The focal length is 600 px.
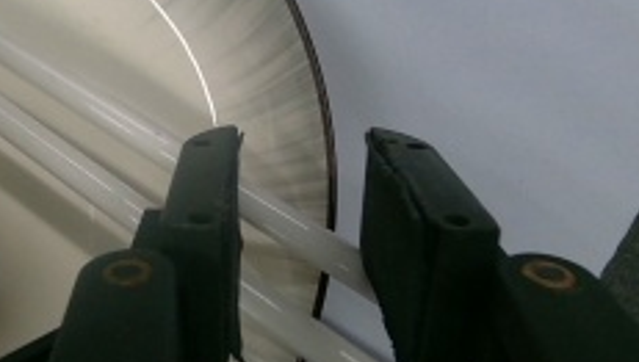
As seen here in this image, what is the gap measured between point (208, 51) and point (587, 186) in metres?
0.104

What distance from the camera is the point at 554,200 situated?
16.3 cm

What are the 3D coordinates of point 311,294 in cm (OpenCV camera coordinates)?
(-0.2, 2.1, 11.2)

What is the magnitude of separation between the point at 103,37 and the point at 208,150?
60 mm

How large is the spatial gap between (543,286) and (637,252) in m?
0.914

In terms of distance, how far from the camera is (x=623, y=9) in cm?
17.0

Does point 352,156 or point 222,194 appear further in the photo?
point 352,156

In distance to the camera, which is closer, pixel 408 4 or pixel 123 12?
pixel 123 12

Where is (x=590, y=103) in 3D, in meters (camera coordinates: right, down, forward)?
(0.071, -0.021, 0.166)

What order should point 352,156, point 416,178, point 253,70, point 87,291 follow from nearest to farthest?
point 87,291, point 416,178, point 253,70, point 352,156

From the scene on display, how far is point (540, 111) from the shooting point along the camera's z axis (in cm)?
16.4

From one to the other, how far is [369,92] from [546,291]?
9.3 cm

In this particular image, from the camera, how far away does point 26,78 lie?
0.433 ft

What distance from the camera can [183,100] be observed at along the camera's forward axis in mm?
136

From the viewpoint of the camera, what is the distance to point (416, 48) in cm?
15.9

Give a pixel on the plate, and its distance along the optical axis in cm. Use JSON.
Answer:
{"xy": [247, 4], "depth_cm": 12.7}

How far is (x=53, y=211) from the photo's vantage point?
13.2 cm

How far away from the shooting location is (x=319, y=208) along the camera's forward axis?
10.7cm
